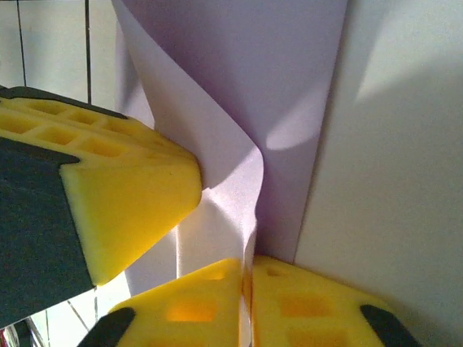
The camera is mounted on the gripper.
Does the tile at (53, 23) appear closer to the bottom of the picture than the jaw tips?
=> no
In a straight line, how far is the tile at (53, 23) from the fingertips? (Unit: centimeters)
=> 16.3 cm
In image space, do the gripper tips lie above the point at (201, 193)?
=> no
